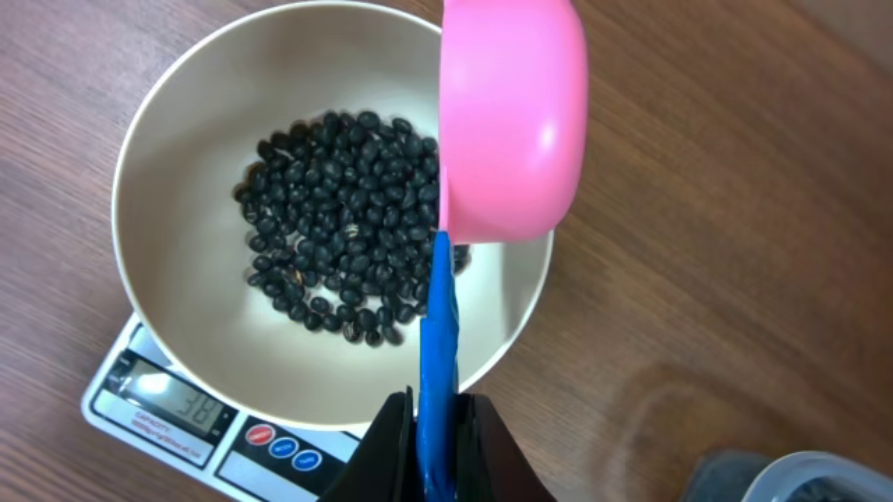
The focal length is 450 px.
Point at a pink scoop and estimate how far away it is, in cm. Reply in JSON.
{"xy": [512, 43], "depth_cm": 10.7}
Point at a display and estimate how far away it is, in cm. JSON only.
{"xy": [154, 385], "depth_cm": 23.6}
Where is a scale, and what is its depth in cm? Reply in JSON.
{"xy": [261, 460], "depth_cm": 24.3}
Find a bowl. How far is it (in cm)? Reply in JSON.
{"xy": [304, 60], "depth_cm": 20.0}
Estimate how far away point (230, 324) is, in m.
0.206
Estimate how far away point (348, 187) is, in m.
0.235
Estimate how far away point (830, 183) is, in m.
0.330
